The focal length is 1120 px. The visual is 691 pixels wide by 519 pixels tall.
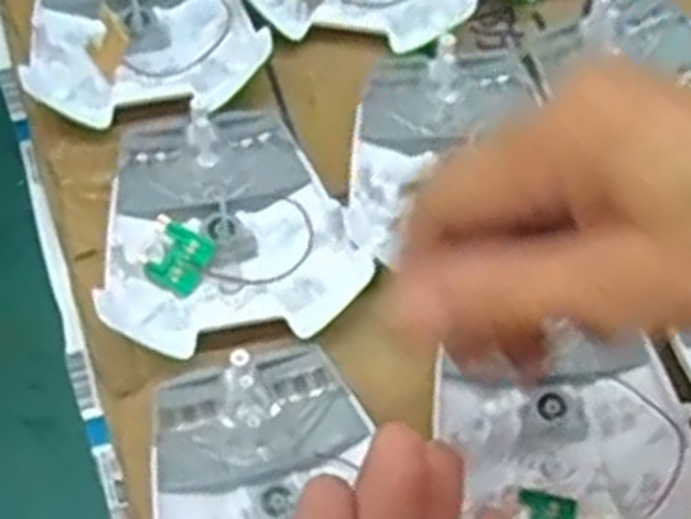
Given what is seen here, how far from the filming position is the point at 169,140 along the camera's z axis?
47.0cm

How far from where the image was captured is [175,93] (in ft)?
1.570

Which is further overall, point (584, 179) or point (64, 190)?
point (64, 190)

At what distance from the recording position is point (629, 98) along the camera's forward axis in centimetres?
27.3

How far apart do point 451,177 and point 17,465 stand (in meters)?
0.218

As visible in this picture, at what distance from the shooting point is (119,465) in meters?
0.415

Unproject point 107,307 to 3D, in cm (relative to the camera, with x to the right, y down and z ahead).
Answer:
(-8.8, 1.8, 41.1)

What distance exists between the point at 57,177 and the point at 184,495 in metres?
0.154

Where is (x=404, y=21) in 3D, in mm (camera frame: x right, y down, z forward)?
(25, -104, 507)

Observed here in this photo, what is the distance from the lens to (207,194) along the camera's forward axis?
45.9 centimetres

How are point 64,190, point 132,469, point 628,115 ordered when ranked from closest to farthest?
point 628,115 → point 132,469 → point 64,190

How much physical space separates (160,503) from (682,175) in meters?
0.217

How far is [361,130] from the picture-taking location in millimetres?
479

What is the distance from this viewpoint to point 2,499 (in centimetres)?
41.1

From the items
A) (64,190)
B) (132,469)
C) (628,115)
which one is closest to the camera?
(628,115)

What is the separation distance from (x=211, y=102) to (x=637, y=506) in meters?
0.236

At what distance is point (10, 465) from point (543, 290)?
234mm

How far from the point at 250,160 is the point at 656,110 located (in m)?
0.225

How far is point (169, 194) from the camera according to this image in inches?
18.04

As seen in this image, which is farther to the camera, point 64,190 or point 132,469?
point 64,190

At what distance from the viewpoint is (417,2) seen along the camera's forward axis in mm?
511

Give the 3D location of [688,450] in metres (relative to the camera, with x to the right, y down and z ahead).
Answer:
(0.122, 0.068, 0.404)
